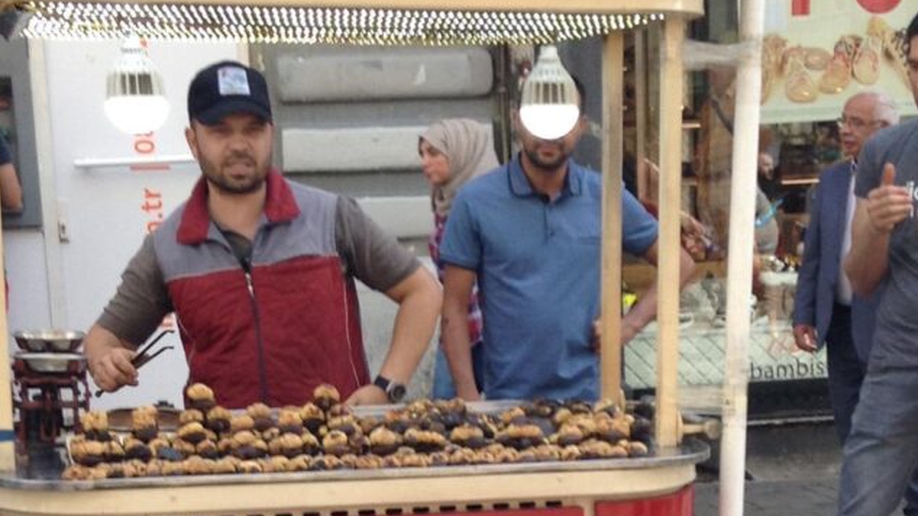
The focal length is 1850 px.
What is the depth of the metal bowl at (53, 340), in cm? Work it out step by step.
Opposite edges: (15, 341), (83, 341)
Physical size ≈ 14.1 cm
Size in the image = 83 − 15 = 68 px
Distance from the camera = focal length × physical size ÷ size in the image = 1850 × 14.1 ÷ 68 = 383.6 cm
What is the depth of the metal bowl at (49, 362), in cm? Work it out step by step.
Opposite edges: (15, 360), (83, 362)
Physical size ≈ 14.1 cm
Size in the image = √((83 − 15)² + (362 − 360)²) = 68 px
Distance from the camera = focal length × physical size ÷ size in the image = 1850 × 14.1 ÷ 68 = 383.6 cm
